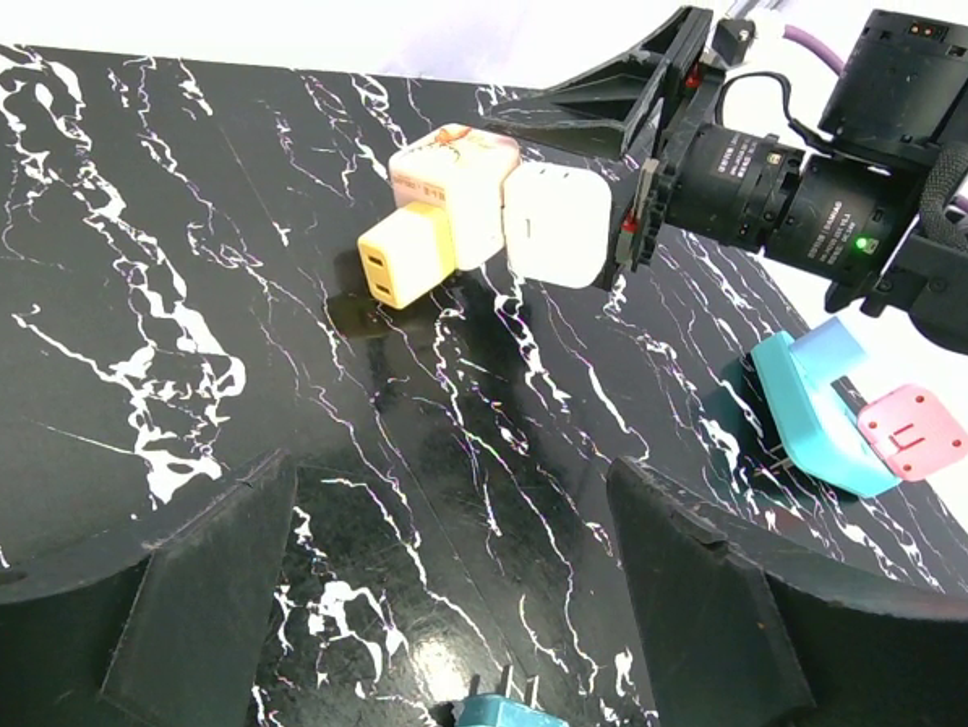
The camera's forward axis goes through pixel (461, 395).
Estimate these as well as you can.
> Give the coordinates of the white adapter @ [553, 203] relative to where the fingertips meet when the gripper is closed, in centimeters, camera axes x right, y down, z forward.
(5.1, -12.1, 18.7)
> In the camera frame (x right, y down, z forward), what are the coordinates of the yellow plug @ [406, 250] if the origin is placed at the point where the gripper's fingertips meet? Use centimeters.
(-2.6, -9.3, 17.2)
